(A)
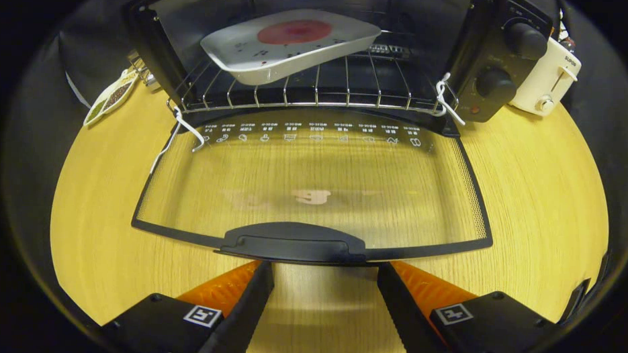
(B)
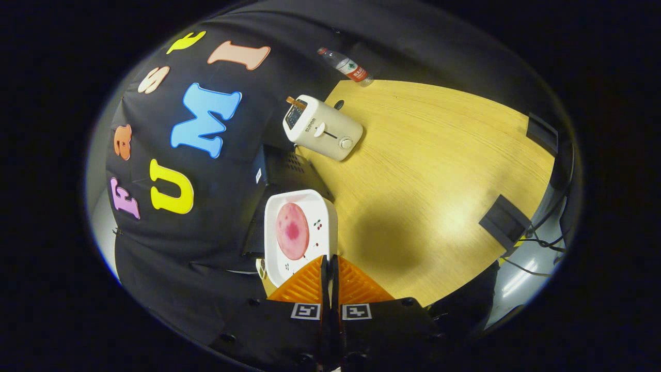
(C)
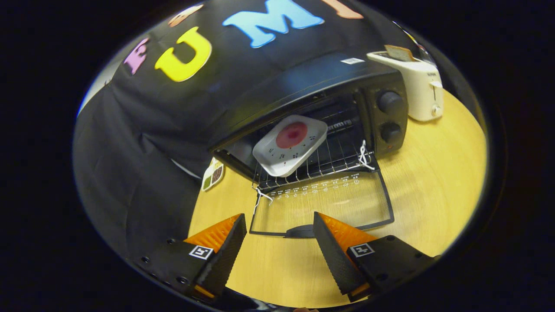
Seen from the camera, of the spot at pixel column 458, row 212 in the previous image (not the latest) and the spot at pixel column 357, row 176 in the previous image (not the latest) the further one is the spot at pixel column 357, row 176 in the previous image (not the latest).
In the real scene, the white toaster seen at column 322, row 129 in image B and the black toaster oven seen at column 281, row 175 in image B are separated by 14.9 centimeters, point to point.
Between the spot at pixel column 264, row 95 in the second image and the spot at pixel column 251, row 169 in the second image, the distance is 40.6 centimeters.
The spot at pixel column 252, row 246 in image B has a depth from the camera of 40.2 centimeters.
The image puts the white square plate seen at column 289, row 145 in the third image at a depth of 29.4 centimeters.
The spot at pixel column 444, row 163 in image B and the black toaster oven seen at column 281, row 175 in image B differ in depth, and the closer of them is the spot at pixel column 444, row 163 in image B.
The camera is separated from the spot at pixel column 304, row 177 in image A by 17.5 centimeters.
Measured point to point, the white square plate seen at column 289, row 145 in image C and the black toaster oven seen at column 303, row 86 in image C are 15.5 centimeters apart.
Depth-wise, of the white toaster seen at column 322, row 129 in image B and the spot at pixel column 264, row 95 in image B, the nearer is the white toaster seen at column 322, row 129 in image B.
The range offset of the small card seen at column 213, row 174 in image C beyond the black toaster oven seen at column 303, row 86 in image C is 40.4 centimeters.
